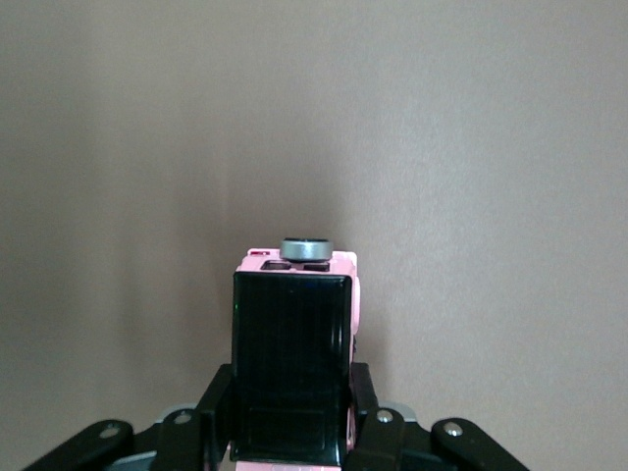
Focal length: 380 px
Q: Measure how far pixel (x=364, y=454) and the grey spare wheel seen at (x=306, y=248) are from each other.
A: Roughly 0.075 m in a straight line.
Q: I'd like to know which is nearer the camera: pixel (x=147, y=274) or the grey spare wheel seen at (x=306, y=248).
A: I'd say the grey spare wheel seen at (x=306, y=248).
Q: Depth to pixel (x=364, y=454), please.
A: The depth is 0.091 m.
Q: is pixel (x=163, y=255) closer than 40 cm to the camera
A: yes
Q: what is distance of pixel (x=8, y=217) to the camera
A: Close to 0.188 m.
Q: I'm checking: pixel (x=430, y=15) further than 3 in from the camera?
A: yes
